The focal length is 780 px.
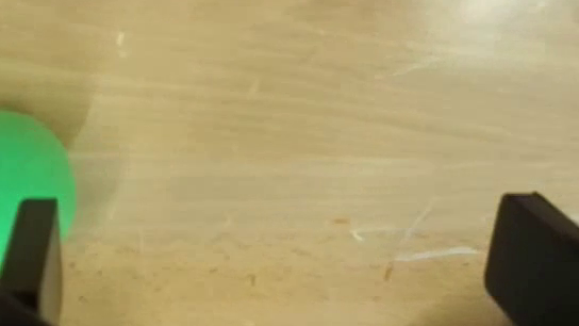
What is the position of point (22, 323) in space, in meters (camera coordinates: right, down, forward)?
(-0.036, 0.022, 0.102)

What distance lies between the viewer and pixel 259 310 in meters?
0.365

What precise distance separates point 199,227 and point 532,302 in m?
0.198

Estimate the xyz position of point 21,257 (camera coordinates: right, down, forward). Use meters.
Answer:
(-0.044, 0.016, 0.124)

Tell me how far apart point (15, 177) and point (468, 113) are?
18.2 centimetres

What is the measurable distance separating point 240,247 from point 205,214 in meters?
0.024

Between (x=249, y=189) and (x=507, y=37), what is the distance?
11.3cm

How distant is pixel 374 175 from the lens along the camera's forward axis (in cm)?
33.7

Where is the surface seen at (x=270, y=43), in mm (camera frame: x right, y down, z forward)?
(-8, -44, 294)

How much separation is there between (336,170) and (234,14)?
3.28 inches

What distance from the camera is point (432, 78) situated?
0.317 metres

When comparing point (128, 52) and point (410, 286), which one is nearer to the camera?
point (128, 52)

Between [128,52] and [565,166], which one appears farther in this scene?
[565,166]

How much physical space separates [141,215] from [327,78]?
9.4 cm

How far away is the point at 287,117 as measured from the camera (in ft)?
1.026

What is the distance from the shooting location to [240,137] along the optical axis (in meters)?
0.313

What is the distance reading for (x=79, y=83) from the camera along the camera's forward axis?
28.5 centimetres

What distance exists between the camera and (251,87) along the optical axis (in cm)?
30.2

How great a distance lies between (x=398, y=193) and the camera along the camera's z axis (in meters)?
0.345

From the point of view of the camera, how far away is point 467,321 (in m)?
0.399

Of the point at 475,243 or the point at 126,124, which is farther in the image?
the point at 475,243
